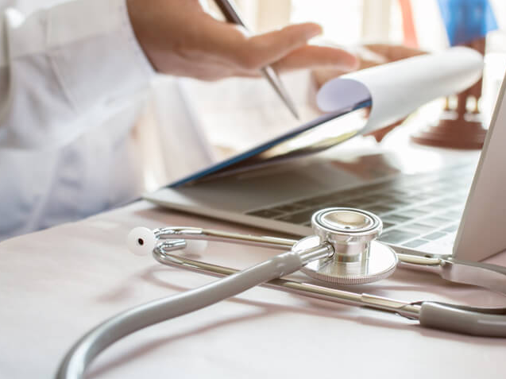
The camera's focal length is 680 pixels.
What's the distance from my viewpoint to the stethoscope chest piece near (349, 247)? approximately 12.6 inches
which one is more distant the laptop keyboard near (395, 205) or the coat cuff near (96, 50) the coat cuff
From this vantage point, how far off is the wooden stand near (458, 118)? approximately 28.3 inches
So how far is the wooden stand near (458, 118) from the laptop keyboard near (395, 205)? approximately 12.0 inches
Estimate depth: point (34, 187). approximately 25.1 inches
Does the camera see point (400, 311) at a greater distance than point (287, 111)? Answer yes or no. no
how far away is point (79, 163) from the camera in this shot approximately 26.5 inches
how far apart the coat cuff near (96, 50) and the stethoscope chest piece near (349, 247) approximately 11.9 inches
